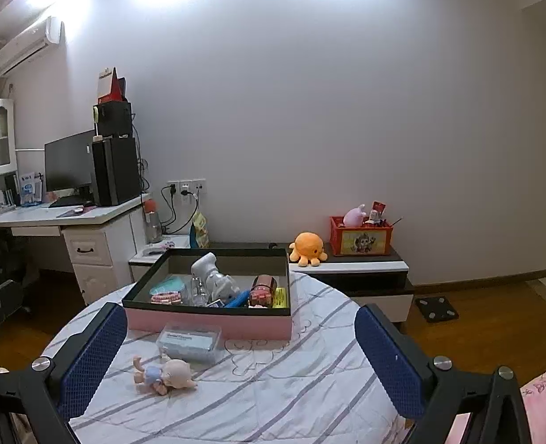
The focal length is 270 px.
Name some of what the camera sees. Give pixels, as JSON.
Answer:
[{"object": "clear plastic box", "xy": [189, 341]}]

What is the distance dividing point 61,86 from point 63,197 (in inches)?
34.27

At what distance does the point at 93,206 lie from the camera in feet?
4.185

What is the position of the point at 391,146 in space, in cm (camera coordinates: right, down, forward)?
(70.5, -43.6, 145.8)

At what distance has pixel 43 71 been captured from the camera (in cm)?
135.2

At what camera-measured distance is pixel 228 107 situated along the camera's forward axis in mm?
1436

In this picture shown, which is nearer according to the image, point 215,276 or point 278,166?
point 215,276

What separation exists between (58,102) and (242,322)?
2141 mm

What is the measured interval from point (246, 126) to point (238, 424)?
1442 millimetres

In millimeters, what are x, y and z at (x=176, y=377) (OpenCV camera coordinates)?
(-114, 192, 282)

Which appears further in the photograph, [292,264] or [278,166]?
[278,166]

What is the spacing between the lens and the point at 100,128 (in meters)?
1.202

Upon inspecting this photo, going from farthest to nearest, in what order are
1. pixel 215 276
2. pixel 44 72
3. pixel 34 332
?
pixel 44 72 → pixel 34 332 → pixel 215 276

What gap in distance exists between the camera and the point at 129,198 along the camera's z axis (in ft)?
4.573

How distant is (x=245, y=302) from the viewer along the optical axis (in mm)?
471

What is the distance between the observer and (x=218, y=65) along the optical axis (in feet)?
4.486

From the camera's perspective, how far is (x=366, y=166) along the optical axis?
149.8 centimetres

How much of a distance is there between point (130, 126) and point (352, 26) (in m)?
1.455
